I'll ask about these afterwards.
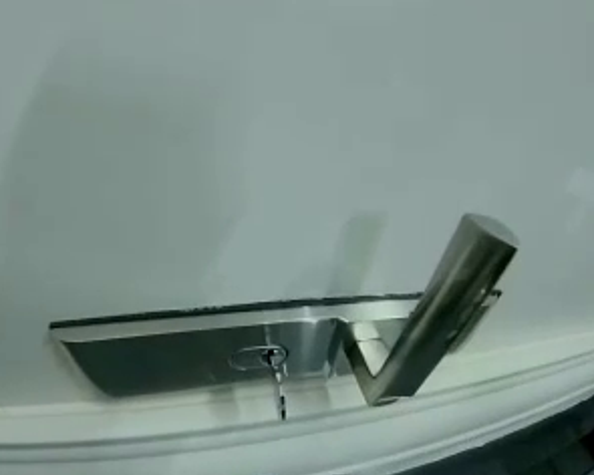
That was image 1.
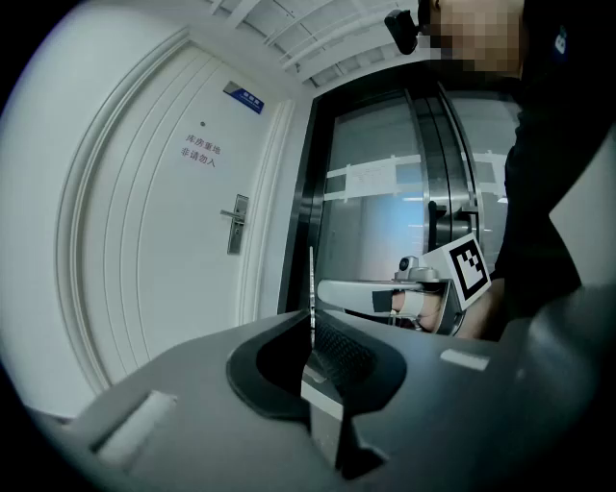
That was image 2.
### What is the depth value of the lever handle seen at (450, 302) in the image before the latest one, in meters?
0.122 m.

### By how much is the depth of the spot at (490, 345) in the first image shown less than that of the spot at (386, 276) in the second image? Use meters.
0.437 m.

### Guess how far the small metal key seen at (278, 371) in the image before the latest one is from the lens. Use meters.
0.198 m.

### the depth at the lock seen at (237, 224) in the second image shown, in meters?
0.729 m.

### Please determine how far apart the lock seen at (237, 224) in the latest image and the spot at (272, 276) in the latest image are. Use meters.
0.392 m.

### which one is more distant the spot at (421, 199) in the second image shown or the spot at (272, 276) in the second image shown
The spot at (272, 276) in the second image shown.

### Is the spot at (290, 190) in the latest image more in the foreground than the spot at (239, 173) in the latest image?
No.

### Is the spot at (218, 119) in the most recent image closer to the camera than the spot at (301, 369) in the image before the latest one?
No.

